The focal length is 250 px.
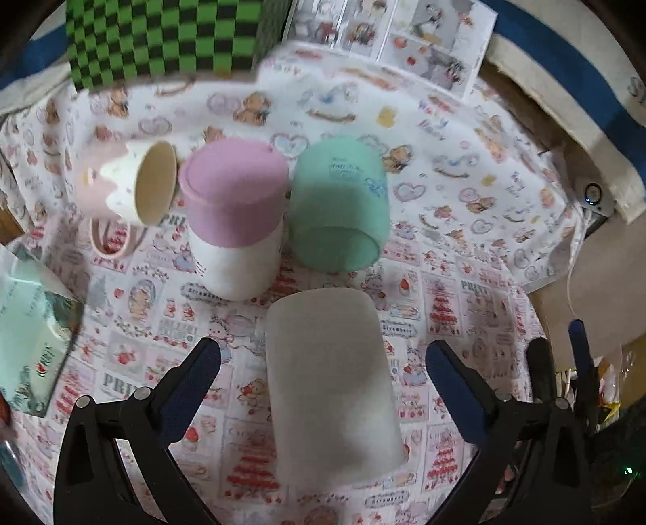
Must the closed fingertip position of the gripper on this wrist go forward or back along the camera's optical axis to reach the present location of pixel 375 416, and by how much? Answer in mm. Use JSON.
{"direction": "back", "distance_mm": 18}

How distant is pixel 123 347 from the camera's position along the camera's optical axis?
151 millimetres

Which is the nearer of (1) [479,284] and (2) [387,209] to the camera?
(2) [387,209]

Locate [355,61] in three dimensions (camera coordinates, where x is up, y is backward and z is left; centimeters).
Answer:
(19.7, -17.2, -3.2)

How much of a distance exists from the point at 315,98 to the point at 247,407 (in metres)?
0.243

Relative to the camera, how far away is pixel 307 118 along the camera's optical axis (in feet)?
0.584

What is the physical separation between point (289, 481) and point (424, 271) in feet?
0.810

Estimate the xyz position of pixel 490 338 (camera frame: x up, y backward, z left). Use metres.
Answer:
(-0.086, -0.251, -0.211)

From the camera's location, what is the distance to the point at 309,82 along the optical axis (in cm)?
14.7

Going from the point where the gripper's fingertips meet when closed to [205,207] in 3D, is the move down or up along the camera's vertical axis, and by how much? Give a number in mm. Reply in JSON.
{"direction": "up", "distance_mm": 66}

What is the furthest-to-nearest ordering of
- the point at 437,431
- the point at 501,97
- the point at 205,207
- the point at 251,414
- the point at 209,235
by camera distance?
the point at 501,97 > the point at 437,431 > the point at 251,414 > the point at 209,235 > the point at 205,207

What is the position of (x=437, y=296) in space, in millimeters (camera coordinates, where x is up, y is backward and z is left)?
(-30, -257, -129)

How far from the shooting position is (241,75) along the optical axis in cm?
13.5

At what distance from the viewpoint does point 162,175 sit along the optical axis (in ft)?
0.643

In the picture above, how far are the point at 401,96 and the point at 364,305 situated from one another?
164 millimetres

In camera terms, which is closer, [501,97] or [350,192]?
[350,192]

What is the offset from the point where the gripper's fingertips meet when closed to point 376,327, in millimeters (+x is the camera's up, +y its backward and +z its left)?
(0, -15, -33)

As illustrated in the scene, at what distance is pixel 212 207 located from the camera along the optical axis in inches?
4.46

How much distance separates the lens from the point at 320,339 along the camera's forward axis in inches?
5.10

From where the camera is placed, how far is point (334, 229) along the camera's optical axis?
171mm

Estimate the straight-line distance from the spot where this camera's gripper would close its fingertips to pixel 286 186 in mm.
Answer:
85

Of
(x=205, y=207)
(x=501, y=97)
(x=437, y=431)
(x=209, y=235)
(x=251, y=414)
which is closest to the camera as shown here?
(x=205, y=207)

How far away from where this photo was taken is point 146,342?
0.160 meters

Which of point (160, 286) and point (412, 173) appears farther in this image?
point (412, 173)

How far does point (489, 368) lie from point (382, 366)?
0.660 feet

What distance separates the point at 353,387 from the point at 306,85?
0.203 metres

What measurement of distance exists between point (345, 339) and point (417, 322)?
0.442 ft
